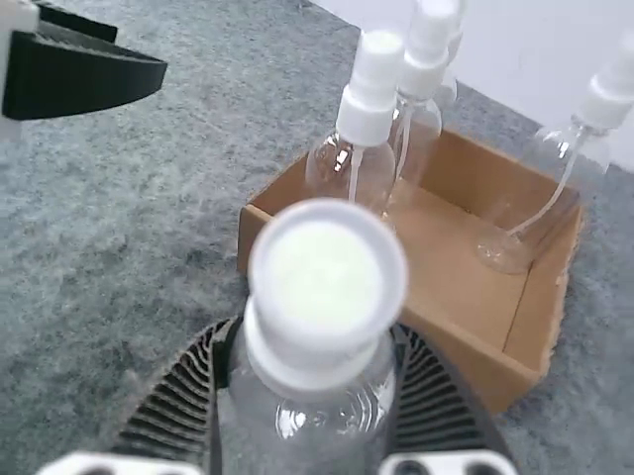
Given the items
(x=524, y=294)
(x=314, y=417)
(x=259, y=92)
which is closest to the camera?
(x=314, y=417)

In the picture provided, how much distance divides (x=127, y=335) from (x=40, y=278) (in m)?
0.058

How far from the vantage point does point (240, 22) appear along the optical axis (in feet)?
1.505

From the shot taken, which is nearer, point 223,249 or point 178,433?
point 178,433

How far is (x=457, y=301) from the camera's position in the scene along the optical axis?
0.274 metres

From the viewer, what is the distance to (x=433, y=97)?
0.731ft

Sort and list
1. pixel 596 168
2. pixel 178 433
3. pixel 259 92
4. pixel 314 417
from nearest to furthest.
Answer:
pixel 178 433 → pixel 314 417 → pixel 596 168 → pixel 259 92

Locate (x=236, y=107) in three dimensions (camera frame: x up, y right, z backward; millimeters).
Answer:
(106, -73, -360)

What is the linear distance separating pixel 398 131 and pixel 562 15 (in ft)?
0.837

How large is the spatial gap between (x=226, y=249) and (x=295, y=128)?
137 mm

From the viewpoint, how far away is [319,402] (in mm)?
104

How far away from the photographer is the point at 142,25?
41.5cm

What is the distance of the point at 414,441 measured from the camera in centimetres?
8.3

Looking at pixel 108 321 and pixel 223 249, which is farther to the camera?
pixel 223 249

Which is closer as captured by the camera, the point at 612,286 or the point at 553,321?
the point at 553,321

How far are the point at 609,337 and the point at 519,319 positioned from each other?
6.9 cm

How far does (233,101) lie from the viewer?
36.6 cm

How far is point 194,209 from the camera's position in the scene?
28.2 cm

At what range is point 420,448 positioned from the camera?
8.1 centimetres

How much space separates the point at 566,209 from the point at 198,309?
8.46 inches

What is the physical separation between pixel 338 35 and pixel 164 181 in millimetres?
288

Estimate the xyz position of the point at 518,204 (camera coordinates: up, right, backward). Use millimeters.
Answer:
(21, 119, -277)

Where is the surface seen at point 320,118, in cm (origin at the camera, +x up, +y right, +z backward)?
(10.1, -0.5, -37.4)
